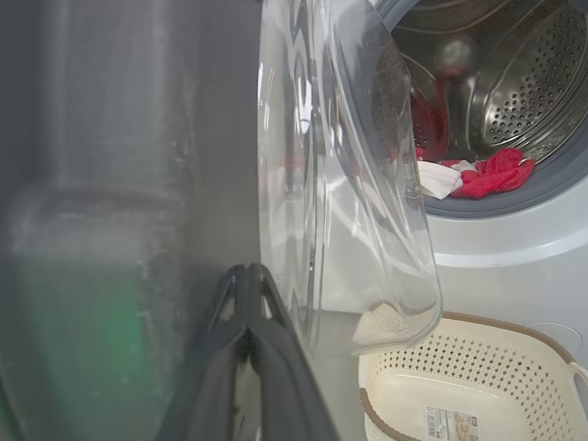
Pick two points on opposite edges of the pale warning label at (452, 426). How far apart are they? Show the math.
Real size ≈ 7.6 cm
Endpoints: (425, 420), (478, 432)
Size in pixels = √((478 − 425)² + (432 − 420)²) = 54 px
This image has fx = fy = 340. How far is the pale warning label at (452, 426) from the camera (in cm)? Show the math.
Distance = focal length × real size / size in pixels = 340 × 7.6 / 54 = 47.9 cm
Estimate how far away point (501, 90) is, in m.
0.64
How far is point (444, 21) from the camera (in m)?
0.62
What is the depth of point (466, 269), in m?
0.49
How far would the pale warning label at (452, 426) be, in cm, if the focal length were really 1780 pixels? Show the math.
Distance = focal length × real size / size in pixels = 1780 × 7.6 / 54 = 250.5 cm
